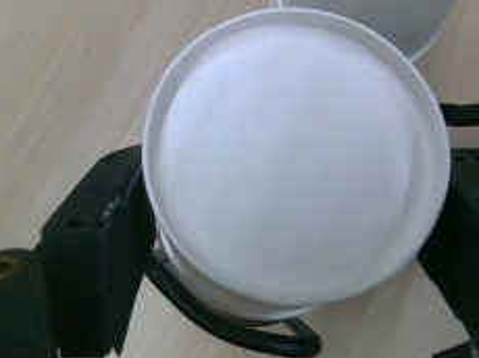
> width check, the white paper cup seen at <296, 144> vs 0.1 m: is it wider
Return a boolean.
false
